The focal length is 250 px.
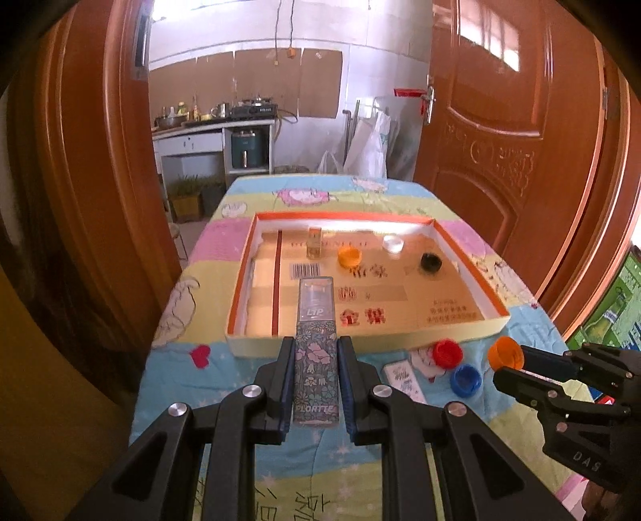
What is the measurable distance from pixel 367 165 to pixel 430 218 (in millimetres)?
1187

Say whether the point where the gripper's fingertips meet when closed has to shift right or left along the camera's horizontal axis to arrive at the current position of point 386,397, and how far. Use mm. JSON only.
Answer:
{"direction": "right", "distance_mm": 24}

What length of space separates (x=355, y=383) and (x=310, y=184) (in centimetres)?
55.7

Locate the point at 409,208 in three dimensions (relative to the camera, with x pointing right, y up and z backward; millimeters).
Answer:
(199, 157, -498)

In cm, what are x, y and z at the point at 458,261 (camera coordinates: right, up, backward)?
(20.7, 2.8, -32.2)

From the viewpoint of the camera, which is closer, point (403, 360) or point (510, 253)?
point (403, 360)

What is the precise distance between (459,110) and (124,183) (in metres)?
1.038

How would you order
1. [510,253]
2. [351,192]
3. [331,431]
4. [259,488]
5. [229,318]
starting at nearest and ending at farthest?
[259,488]
[331,431]
[229,318]
[351,192]
[510,253]

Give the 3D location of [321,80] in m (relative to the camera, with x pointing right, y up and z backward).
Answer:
(0.029, 1.667, -1.555)

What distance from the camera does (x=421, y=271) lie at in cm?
31.0

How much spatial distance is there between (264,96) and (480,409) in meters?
2.250

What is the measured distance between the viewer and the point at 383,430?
66 millimetres

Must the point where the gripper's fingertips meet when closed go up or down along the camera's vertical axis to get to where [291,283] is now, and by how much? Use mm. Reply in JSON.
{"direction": "up", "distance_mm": 31}

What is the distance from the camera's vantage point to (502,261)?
1.221 ft

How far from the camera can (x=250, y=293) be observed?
0.266 m

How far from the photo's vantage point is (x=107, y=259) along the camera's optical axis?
0.503 ft

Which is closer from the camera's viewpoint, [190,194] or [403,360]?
[403,360]

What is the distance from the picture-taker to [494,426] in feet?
0.502

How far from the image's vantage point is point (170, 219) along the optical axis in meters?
1.676

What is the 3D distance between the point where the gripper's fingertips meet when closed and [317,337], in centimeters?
1.5

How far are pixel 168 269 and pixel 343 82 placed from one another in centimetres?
216.1

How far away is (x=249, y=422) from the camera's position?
68mm

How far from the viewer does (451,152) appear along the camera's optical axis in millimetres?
782

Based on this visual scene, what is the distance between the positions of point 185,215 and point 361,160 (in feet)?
4.516

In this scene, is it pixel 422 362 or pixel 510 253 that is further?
pixel 510 253

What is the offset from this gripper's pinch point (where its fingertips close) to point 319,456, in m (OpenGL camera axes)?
(0.001, -0.094, -0.016)

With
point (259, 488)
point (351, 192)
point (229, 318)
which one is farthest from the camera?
point (351, 192)
